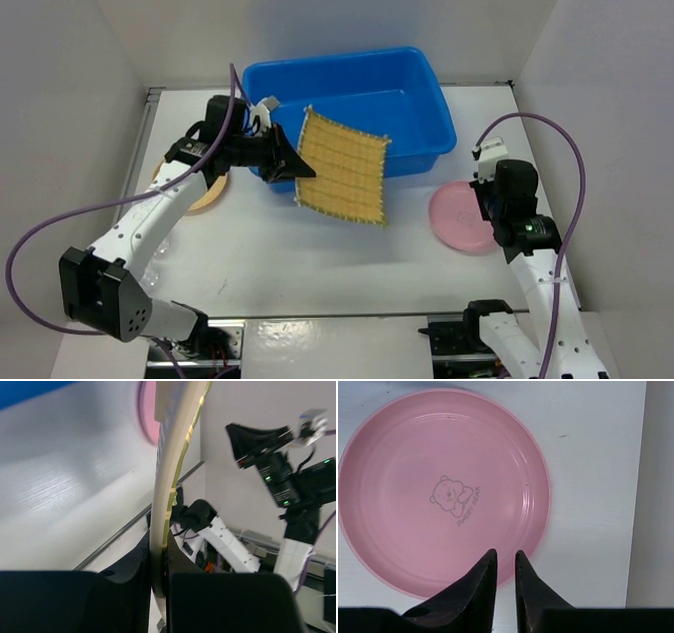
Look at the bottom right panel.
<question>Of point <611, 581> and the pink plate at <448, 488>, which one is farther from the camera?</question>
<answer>point <611, 581></answer>
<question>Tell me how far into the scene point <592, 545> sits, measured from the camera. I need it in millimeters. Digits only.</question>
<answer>363</answer>
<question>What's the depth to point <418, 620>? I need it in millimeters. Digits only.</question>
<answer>69</answer>
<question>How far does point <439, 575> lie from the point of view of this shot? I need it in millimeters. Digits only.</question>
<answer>302</answer>
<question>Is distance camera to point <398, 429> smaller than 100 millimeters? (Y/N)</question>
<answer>N</answer>
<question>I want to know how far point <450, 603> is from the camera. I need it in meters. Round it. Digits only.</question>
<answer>0.08</answer>
